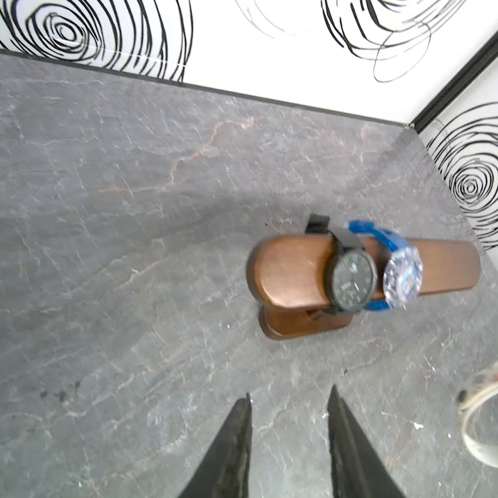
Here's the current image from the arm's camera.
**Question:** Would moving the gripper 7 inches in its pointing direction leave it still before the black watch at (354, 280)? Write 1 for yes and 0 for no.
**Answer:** 0

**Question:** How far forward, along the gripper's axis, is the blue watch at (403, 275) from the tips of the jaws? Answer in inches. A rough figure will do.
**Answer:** It's 4 inches.

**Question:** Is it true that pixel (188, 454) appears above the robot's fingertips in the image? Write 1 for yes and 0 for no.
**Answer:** 0.

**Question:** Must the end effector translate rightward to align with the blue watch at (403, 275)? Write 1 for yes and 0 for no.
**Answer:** 1

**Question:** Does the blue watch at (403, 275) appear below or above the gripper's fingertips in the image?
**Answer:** The blue watch at (403, 275) appears above the gripper's fingertips in the image.

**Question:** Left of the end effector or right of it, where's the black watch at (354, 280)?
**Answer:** The black watch at (354, 280)? right.

